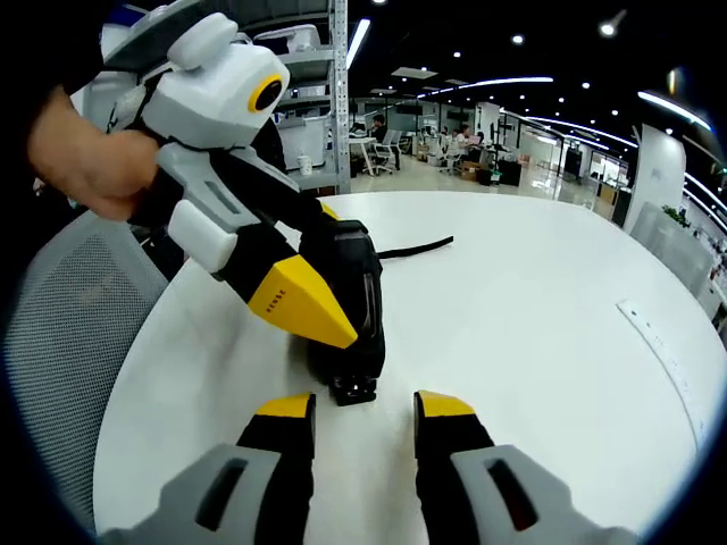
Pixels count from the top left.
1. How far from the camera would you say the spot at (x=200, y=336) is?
17.4 centimetres
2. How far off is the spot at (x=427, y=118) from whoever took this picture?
497.6 centimetres
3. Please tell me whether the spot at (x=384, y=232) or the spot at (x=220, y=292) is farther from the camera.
the spot at (x=384, y=232)
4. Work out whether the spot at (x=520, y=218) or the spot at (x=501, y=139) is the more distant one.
the spot at (x=501, y=139)
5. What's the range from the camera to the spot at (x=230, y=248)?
8.2 centimetres
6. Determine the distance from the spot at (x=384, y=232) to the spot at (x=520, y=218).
29.9 centimetres
